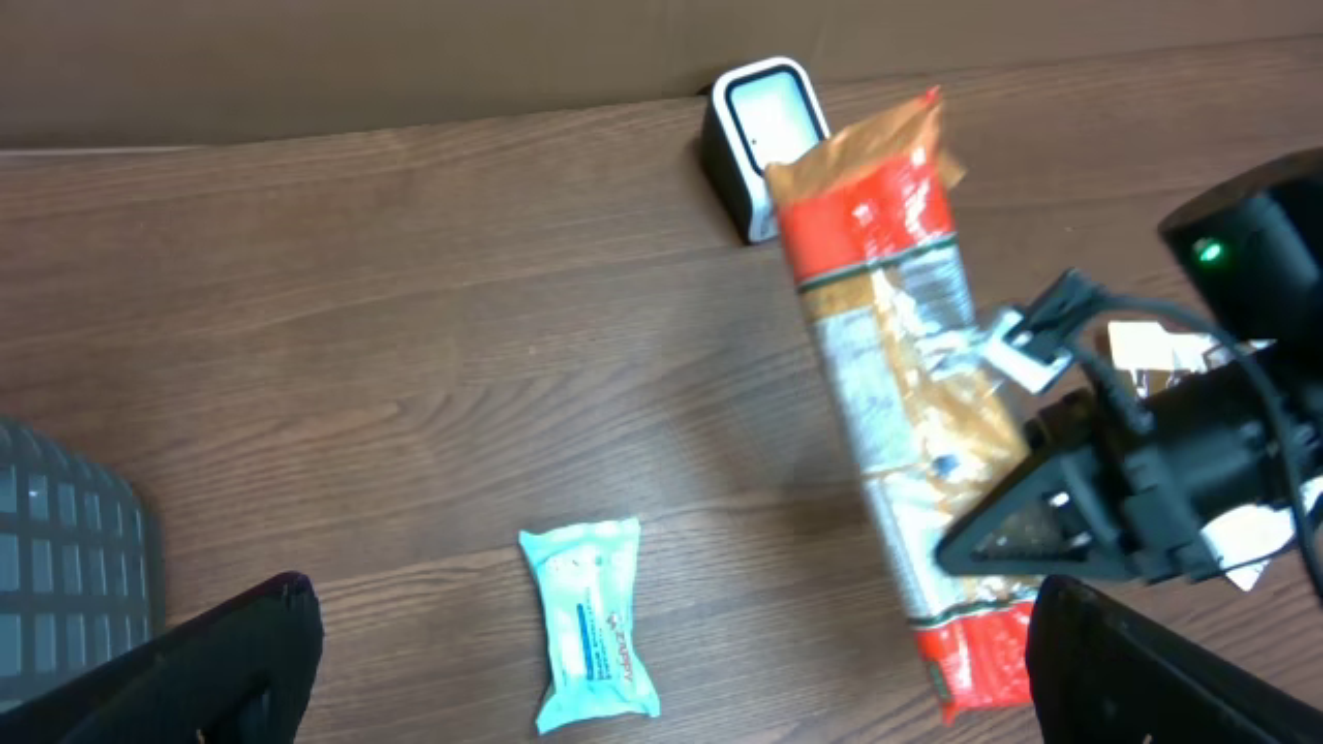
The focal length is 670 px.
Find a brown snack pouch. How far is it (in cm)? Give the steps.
Position in the image: (860, 193)
Edges: (852, 127), (992, 706)
Size in pixels = sqrt((992 - 852)^2 + (706 - 127)^2) = 596 px
True size: about 29.4 cm
Distance = focal length * true size / size in pixels = 670 * 29.4 / 596 = 33.1 cm
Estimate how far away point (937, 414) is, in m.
0.326
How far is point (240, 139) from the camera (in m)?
0.573
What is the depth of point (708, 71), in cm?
62.5
